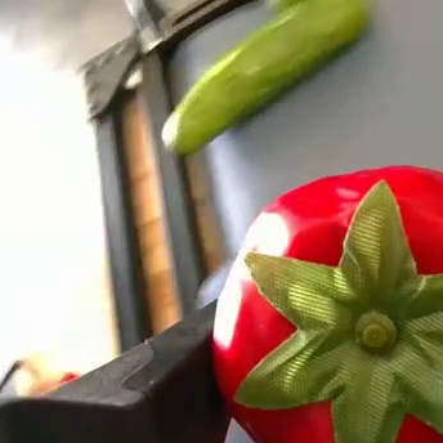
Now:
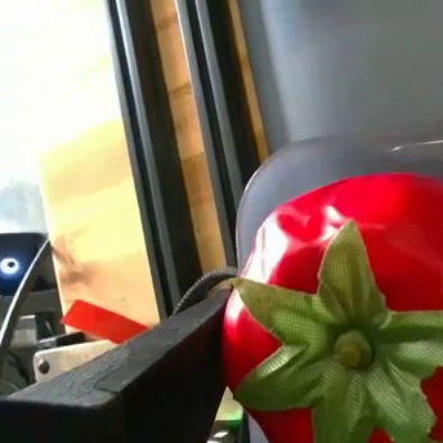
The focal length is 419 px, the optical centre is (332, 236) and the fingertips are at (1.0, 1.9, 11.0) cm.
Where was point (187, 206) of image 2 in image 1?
[151, 312]
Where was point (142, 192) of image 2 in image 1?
[113, 302]
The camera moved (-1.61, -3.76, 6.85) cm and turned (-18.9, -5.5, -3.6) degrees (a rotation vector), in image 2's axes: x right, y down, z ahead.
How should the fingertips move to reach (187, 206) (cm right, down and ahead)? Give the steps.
Match in image 1: (151, 312)
Lens distortion: small
Without the rotation = (151, 312) rotated by (18.9, 5.5, 3.6) degrees = (197, 162)
Disparity in y = 162 - 206 = -44 px
Pixels from centre = 162 - 236 = -74 px
Depth = (focal length * move down - pixels from centre * move ahead) / disparity = (419 * (-3.76) - (-74) * 6.85) / (-44) = (-1575.44 - (-506.9)) / (-44) = -1068.54 / (-44) = 24.3 cm
Right of the camera = (x - centre x) * depth / focal length = (187 - 332) * 24.3 / 419 = -8.4 cm
Down from the camera = (y - centre y) * depth / focal length = (206 - 236) * 24.3 / 419 = -1.7 cm
From the fingertips = (right, down, depth) - fingertips = (-8.4, -1.7, 24.3) - (1.0, 1.9, 11.0) = (-9.4, -3.6, 13.3) cm
Between the fingers? no
